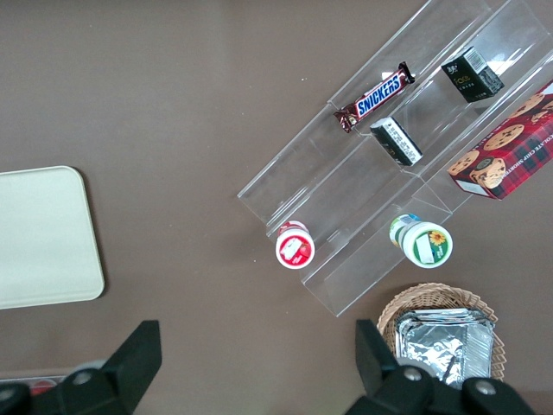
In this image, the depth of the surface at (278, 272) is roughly 647 millimetres.
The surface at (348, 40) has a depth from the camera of 583 millimetres.
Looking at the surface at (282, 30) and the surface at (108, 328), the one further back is the surface at (108, 328).
